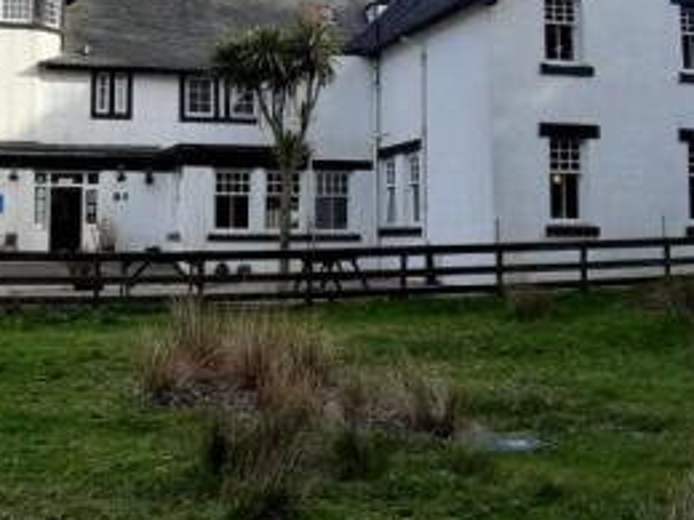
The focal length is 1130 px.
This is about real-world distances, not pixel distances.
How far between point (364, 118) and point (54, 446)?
2418cm

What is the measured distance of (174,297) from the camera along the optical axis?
62.6 ft

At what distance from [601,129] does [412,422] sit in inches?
706

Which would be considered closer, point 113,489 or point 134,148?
point 113,489

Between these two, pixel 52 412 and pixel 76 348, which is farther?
pixel 76 348

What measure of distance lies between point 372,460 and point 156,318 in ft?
34.4

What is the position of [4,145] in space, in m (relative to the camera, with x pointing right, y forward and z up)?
(-9.58, 30.51, 3.17)

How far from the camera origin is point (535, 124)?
1028 inches

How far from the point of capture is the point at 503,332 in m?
17.7

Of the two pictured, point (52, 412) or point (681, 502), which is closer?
point (681, 502)

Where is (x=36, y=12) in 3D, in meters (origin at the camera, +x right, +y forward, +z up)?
(-8.97, 31.35, 7.16)

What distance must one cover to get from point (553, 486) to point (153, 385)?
4.69 m

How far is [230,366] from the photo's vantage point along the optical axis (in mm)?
11798

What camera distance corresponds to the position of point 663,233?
1073 inches

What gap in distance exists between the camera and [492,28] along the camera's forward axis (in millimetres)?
25742

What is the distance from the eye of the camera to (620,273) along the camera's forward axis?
1012 inches

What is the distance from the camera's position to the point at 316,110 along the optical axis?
3235 cm

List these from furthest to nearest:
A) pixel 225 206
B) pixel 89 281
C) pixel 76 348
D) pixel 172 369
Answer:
pixel 225 206
pixel 89 281
pixel 76 348
pixel 172 369

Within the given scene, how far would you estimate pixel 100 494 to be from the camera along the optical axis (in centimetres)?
786

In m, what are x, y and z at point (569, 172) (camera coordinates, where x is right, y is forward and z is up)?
(5.06, 26.74, 2.07)

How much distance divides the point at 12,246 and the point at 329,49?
10571 millimetres

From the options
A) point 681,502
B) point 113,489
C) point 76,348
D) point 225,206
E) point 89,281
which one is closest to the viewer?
point 681,502

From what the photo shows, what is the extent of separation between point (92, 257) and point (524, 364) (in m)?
8.18
